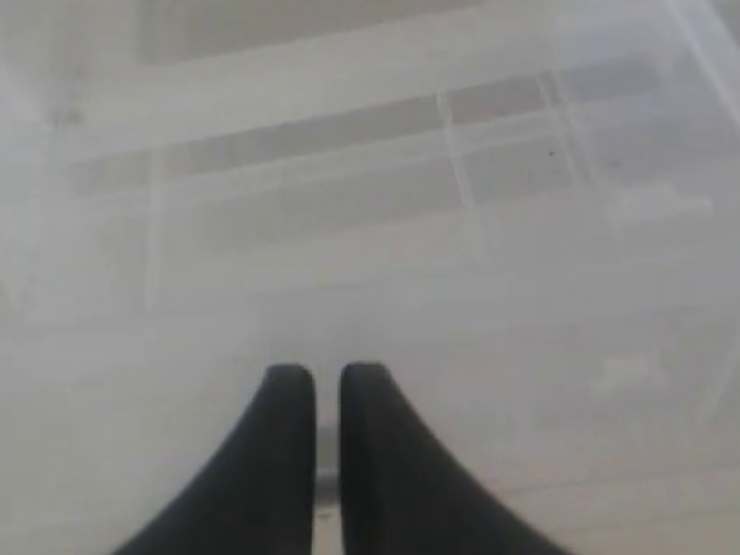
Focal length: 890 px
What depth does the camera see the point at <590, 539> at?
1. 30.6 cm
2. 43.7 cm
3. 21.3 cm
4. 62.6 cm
1. 30.6 cm
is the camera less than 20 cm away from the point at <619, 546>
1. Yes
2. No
2. No
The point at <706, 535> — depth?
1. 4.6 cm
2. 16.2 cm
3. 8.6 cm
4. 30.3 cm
4. 30.3 cm
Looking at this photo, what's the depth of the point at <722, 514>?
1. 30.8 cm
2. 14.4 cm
1. 30.8 cm
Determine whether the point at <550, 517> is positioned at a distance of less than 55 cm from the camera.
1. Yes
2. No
1. Yes
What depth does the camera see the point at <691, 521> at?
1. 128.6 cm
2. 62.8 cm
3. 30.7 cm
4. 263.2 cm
3. 30.7 cm
